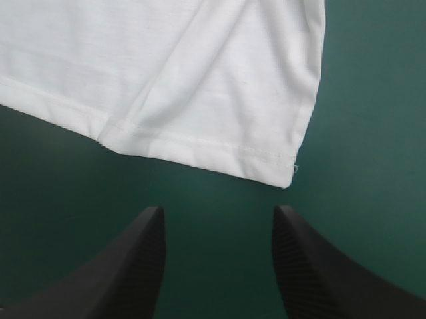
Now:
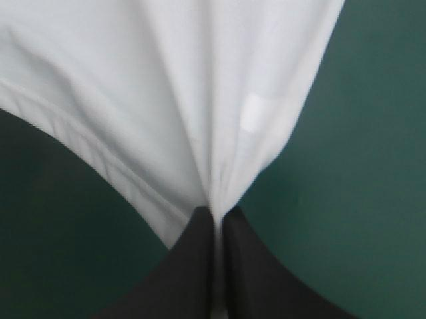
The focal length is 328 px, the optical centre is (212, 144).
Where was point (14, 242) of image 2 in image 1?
out of view
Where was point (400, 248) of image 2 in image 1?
out of view
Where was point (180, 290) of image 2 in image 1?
on the gripper
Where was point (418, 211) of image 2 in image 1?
out of view
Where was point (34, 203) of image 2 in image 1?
out of view
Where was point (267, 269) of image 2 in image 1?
on the gripper
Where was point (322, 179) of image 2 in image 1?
out of view
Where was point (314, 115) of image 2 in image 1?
out of view
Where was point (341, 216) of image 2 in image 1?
out of view
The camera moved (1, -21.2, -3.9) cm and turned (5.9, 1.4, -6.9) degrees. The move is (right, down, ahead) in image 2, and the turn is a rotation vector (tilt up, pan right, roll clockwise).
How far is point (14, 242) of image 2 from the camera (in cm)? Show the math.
In image 1: out of view, so can't triangulate
Depth ≈ 29.6 cm
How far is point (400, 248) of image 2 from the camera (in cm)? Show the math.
In image 1: out of view, so can't triangulate
Depth ≈ 25.2 cm
